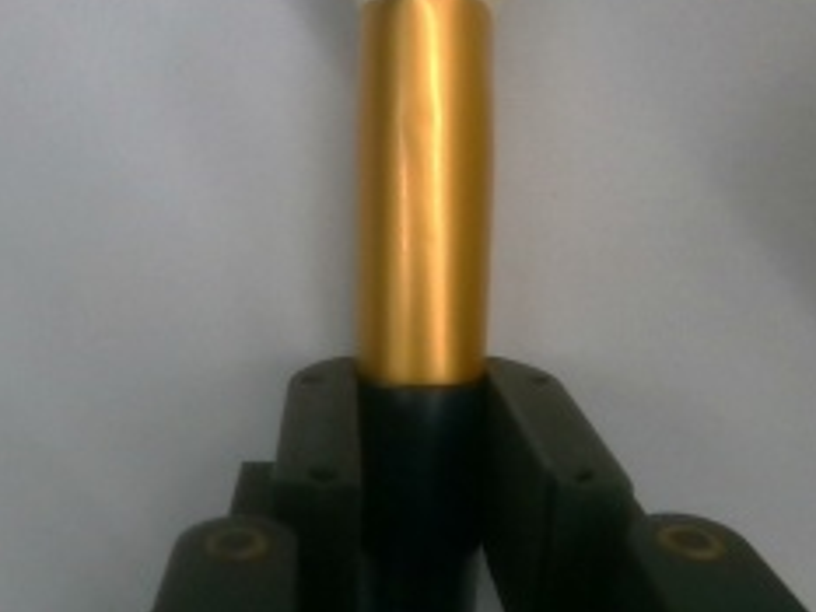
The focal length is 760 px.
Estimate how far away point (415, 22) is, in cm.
7.7
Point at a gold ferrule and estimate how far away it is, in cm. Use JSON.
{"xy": [425, 26], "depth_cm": 7.7}
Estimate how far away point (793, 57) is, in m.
0.10
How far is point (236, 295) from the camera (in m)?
0.10
